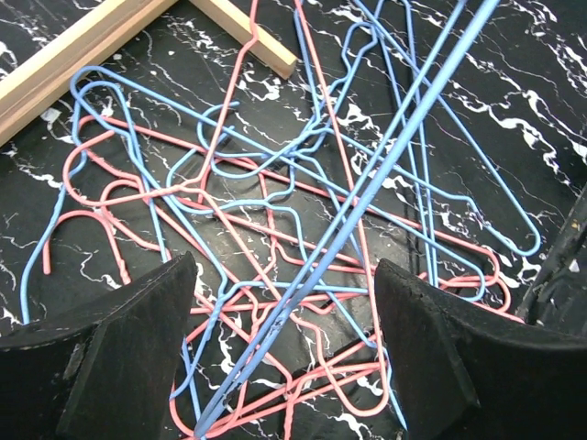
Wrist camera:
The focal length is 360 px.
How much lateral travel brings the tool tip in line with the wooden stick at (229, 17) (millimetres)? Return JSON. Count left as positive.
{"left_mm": 54}
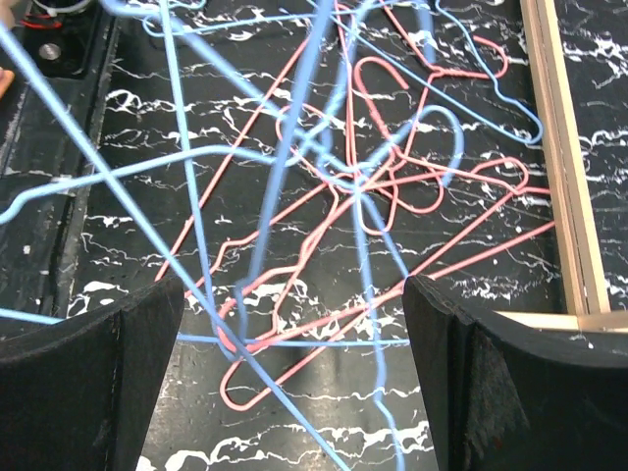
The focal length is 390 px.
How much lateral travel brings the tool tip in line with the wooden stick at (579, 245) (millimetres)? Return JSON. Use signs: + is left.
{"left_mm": -275}
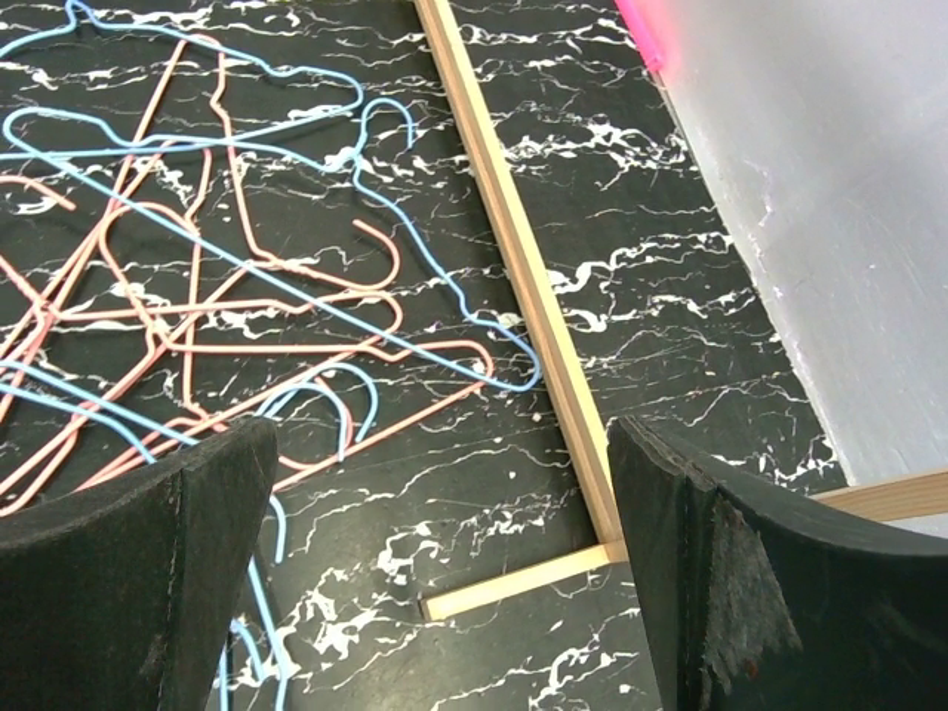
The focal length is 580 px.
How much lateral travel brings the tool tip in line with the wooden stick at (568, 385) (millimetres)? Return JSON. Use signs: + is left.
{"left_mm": -76}
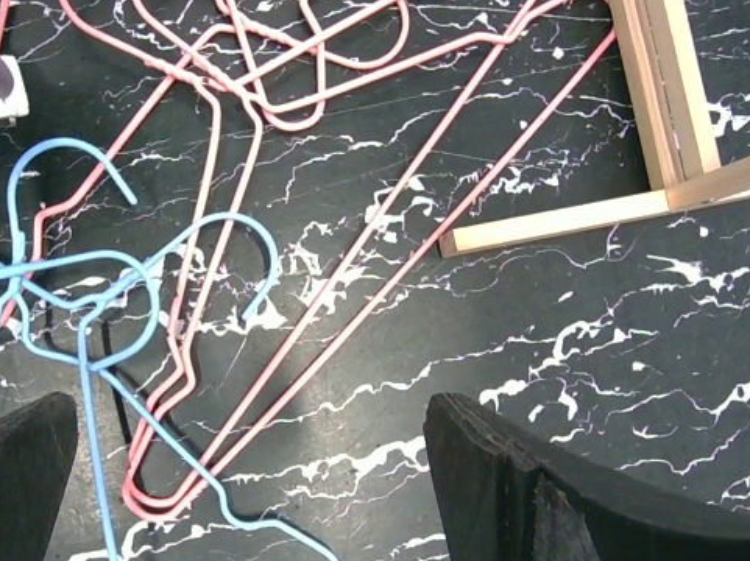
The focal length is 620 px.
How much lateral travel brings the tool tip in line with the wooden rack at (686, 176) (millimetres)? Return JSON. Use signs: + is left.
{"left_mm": -229}
